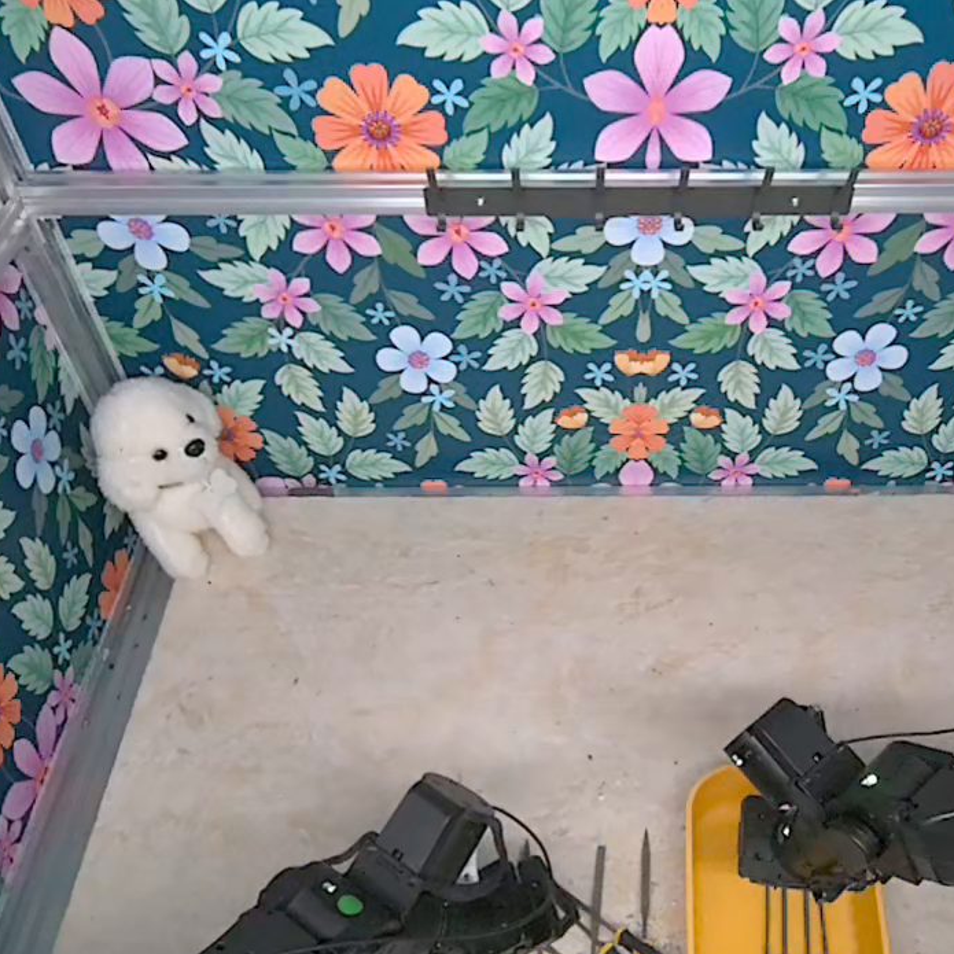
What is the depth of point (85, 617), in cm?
113.1
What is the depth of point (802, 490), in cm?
126.4
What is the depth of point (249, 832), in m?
0.96
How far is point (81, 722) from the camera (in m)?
1.09
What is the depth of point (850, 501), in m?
1.23
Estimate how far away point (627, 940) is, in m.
0.86
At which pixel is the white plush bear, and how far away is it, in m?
(183, 497), 1.088 m
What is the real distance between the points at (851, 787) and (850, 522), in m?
0.62
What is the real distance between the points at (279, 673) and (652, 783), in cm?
41.2
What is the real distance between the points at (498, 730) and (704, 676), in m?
0.23
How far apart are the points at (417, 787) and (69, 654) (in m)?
0.63
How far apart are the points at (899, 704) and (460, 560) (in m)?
0.51
